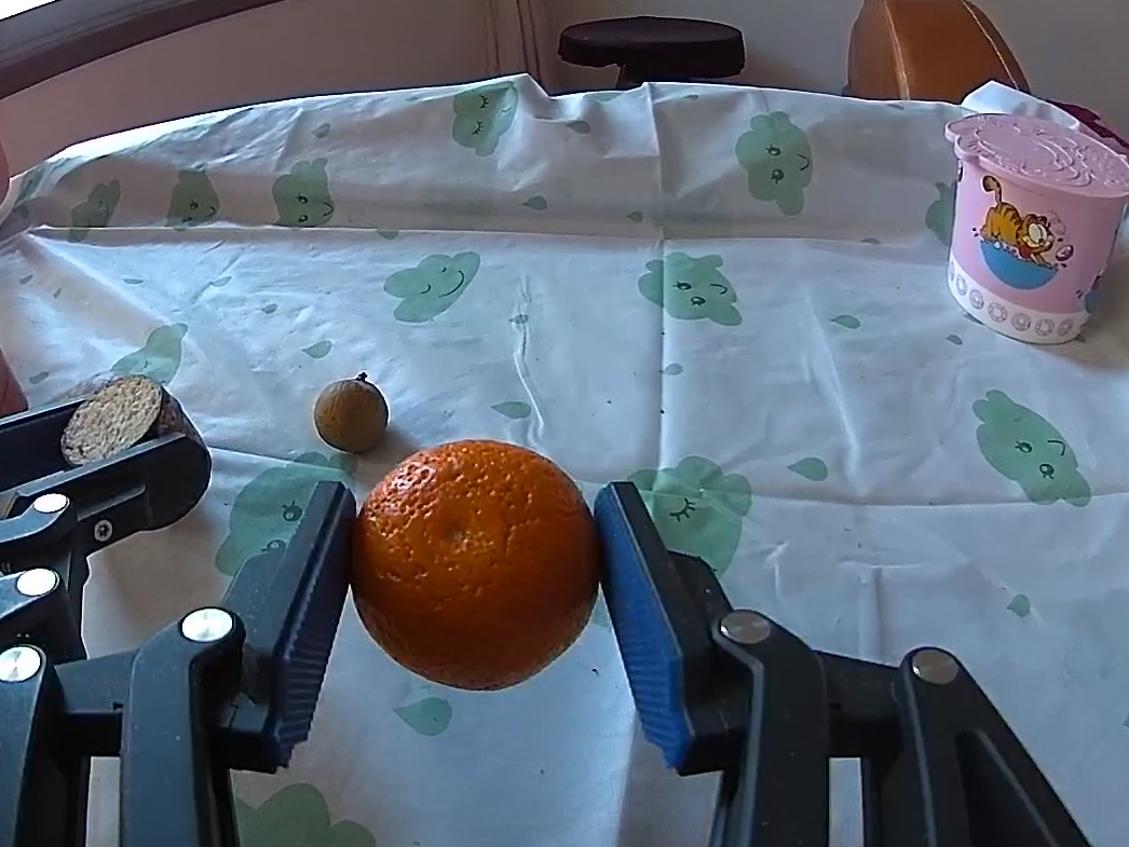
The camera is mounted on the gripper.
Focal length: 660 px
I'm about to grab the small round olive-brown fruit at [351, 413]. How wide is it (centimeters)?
2.6 cm

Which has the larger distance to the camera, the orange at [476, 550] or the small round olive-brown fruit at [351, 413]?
The small round olive-brown fruit

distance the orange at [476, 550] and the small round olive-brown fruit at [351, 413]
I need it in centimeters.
12.9 cm

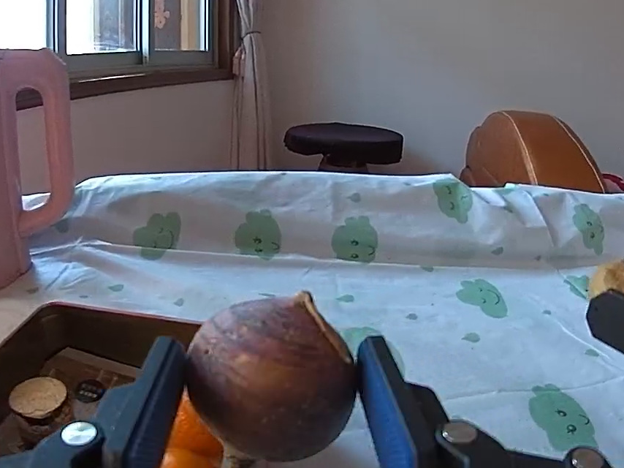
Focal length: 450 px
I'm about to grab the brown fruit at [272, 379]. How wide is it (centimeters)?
4.2 cm

